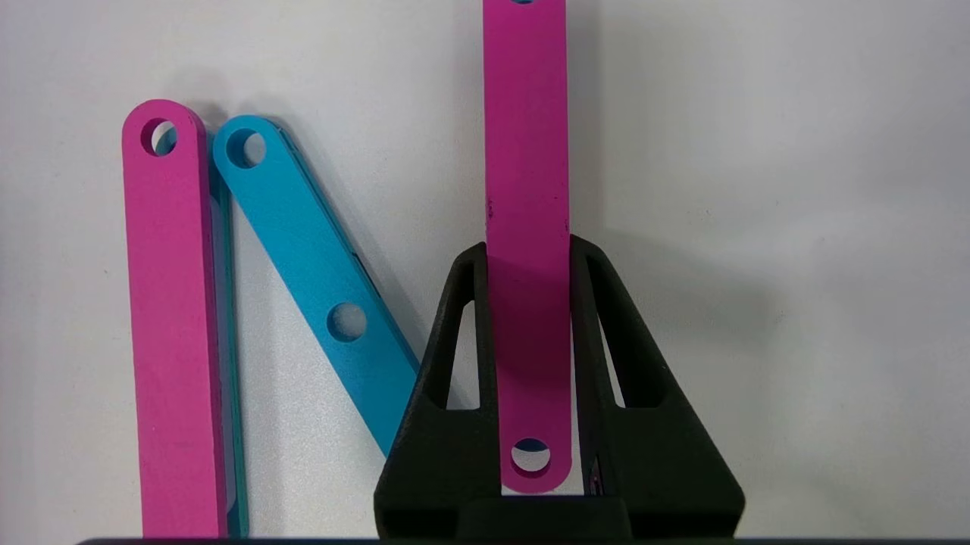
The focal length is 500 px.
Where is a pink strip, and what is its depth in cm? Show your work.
Pixel: (527, 108)
Edges: (487, 247), (569, 245)
Apparent span = sqrt((569 - 487)^2 + (247 - 245)^2) = 82 px
True span ≈ 1.9 cm
Distance from the camera = focal length * true span / apparent span = 500 * 1.9 / 82 = 11.6 cm
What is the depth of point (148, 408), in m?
0.12
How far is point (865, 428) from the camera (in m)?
0.12
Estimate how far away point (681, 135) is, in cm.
12.6
